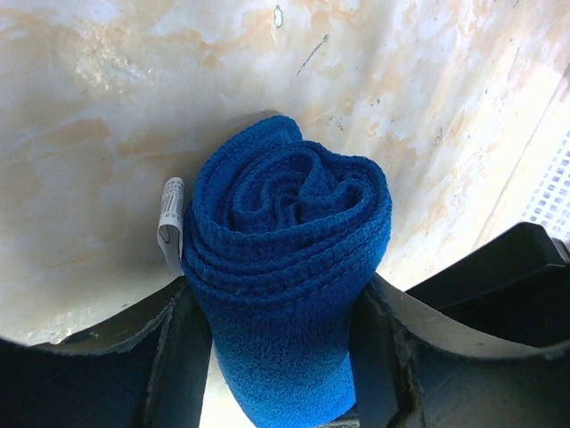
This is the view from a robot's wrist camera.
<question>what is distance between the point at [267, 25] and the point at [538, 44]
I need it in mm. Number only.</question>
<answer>290</answer>
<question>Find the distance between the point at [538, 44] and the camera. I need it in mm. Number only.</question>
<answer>308</answer>
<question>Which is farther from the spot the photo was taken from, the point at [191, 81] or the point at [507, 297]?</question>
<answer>point at [507, 297]</answer>
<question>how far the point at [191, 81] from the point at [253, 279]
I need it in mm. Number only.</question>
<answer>59</answer>
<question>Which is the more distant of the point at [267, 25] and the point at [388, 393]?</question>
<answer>point at [267, 25]</answer>
